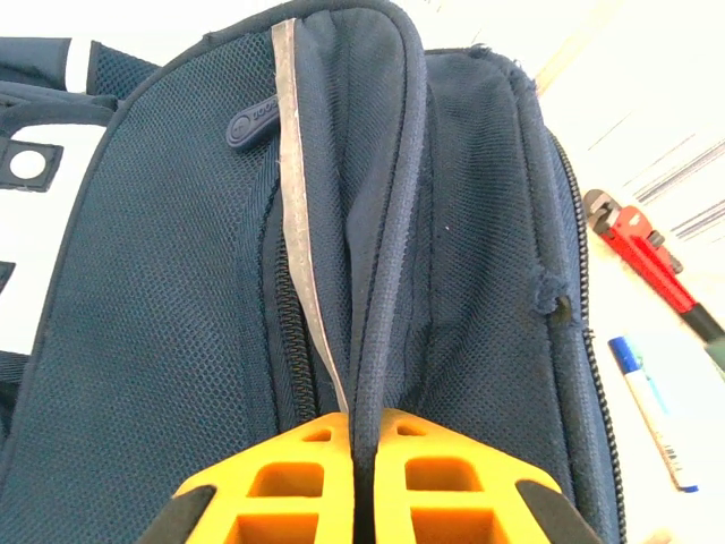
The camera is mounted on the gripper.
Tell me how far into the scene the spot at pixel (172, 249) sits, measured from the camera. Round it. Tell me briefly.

I'd estimate 0.12 m.

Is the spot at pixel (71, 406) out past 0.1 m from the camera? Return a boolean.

True

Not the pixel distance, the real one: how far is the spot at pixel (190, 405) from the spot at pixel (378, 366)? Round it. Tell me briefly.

I get 0.06 m.

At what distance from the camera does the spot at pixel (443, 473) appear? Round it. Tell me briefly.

That's 0.07 m.

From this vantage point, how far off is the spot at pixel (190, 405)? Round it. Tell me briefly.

It's 0.11 m away.

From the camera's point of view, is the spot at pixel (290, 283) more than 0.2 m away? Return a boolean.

False

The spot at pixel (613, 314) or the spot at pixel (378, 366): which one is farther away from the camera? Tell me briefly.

The more distant is the spot at pixel (613, 314).

